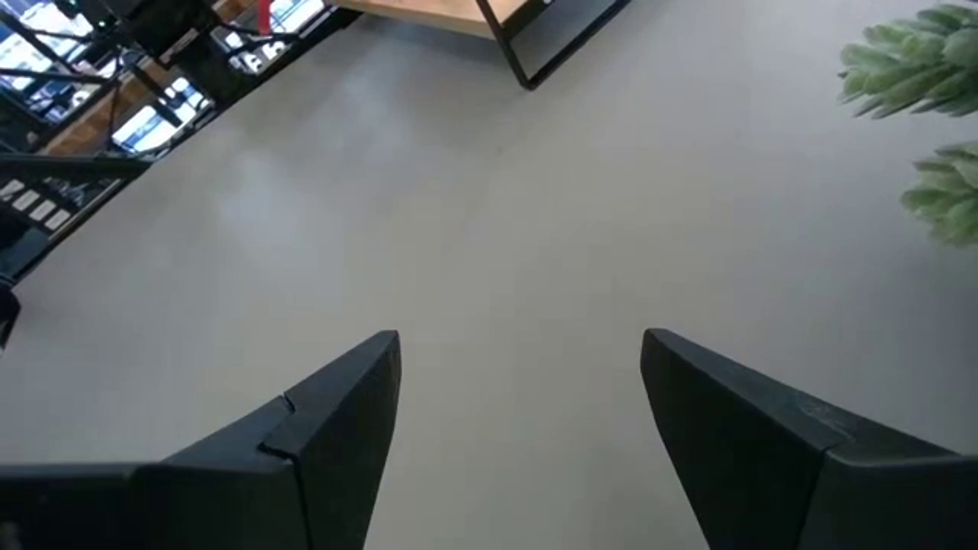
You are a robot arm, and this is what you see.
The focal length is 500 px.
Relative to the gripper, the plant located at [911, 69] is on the right.
